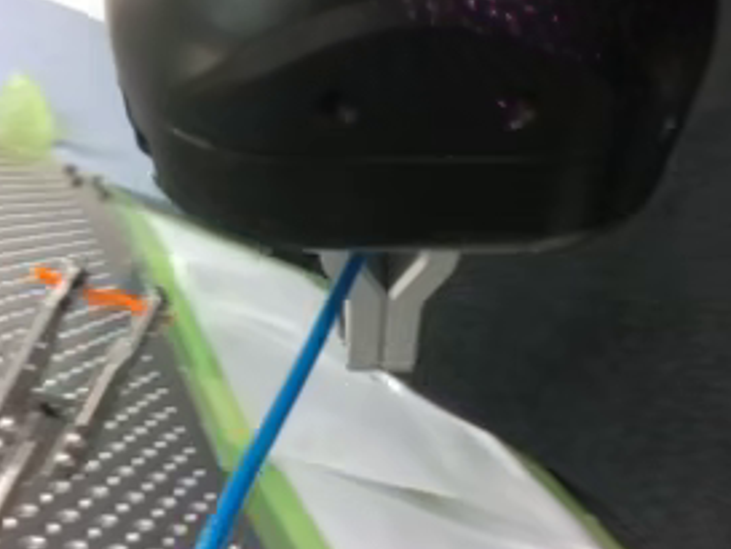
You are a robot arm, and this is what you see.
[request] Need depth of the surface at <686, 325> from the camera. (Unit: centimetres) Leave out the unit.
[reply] 75.3
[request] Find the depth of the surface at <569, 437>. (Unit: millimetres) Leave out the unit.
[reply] 854
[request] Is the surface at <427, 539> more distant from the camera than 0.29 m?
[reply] yes
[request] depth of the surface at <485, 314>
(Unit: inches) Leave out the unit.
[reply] 34.8
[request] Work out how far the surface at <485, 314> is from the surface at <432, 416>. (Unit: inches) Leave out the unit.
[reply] 5.0
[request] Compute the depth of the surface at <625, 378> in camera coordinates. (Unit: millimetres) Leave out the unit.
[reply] 806
